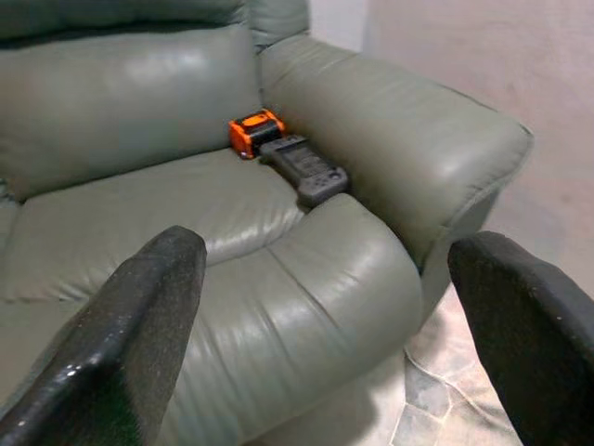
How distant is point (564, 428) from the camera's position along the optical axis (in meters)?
0.063

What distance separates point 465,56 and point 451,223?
635 mm

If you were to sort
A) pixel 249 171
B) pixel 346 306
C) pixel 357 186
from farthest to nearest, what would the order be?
pixel 249 171, pixel 357 186, pixel 346 306

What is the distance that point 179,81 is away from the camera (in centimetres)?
81.2

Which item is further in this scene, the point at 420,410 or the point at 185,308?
the point at 420,410

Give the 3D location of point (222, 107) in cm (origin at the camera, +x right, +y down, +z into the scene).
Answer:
(-16.6, -25.2, 84.6)

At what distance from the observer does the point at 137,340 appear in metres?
0.060

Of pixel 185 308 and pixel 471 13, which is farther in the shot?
pixel 471 13

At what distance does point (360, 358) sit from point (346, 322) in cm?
6.5

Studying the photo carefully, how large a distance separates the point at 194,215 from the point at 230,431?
0.350m

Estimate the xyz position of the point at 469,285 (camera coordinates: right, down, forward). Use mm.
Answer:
(42, 16, 92)

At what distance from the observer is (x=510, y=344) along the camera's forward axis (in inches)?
2.97

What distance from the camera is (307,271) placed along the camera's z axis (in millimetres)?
532

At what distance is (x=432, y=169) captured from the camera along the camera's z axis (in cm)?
52.6

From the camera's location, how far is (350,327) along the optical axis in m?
0.505

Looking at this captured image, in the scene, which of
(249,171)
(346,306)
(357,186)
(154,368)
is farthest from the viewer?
(249,171)

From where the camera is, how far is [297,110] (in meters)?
0.789

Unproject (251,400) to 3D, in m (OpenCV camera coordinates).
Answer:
(-0.055, 0.226, 0.470)

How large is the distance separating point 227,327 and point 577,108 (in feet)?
2.596

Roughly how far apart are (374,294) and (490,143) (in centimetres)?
26.9

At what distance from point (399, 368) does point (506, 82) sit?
0.715 m

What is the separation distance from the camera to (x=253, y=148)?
2.623 ft

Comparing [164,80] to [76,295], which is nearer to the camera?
[76,295]
